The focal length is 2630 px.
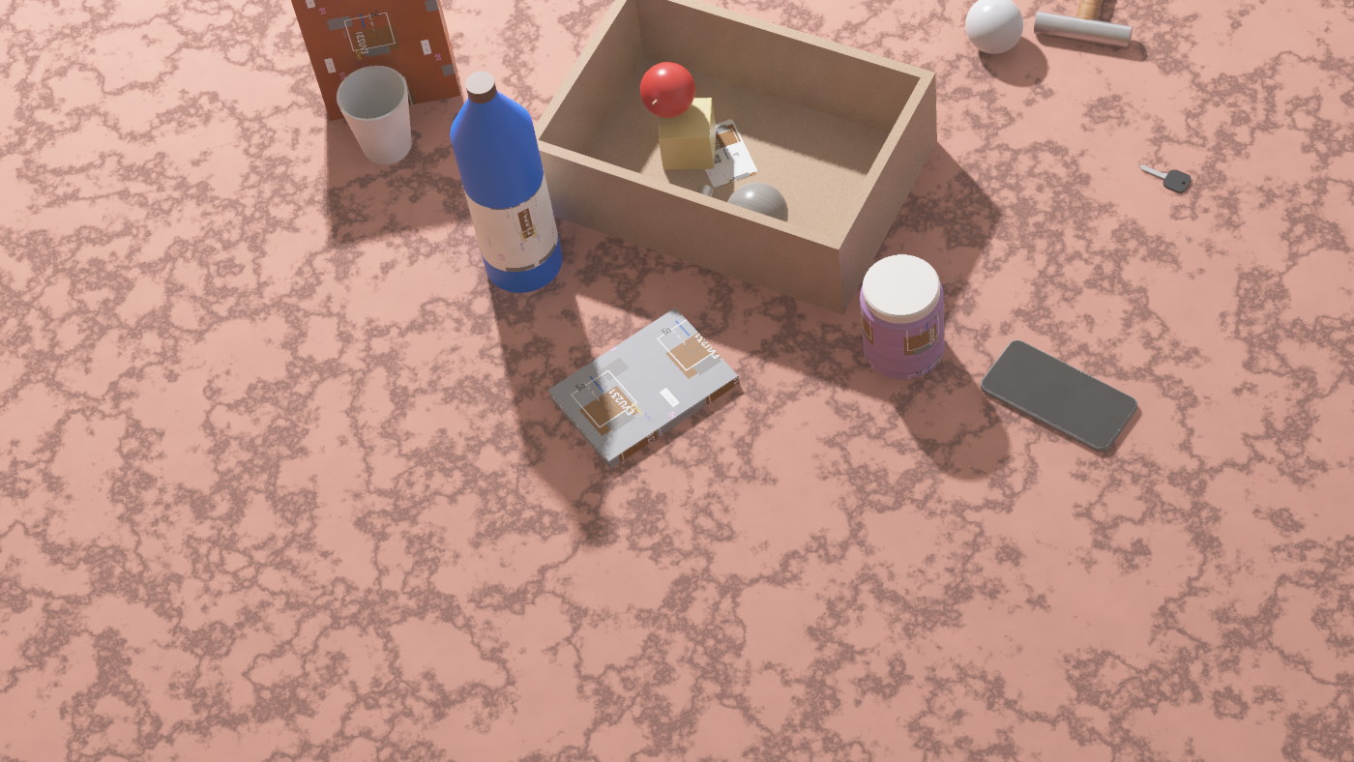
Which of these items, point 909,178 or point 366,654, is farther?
point 909,178

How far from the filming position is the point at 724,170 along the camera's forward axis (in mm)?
2991

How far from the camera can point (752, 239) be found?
2.831 m

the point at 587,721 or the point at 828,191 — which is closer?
the point at 587,721

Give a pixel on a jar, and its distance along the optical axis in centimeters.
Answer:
(902, 317), 271.9 centimeters

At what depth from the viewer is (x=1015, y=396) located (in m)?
2.781

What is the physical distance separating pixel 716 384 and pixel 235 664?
58.5 cm

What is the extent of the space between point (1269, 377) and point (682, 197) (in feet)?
2.135

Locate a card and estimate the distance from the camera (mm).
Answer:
(729, 156), 3002 mm

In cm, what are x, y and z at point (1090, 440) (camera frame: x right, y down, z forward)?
(43.1, 6.2, 274.2)

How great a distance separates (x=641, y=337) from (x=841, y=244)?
0.249 m

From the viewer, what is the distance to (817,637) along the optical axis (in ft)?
8.710

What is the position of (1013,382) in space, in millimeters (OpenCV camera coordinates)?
(357, 2, 2791)

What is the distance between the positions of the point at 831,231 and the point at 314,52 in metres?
0.623

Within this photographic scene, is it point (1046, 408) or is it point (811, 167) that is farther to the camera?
point (811, 167)

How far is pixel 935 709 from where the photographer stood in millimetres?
2598

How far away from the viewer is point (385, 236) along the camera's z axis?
299.1cm

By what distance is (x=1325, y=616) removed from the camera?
8.574 feet

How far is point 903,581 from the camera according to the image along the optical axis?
2681 mm
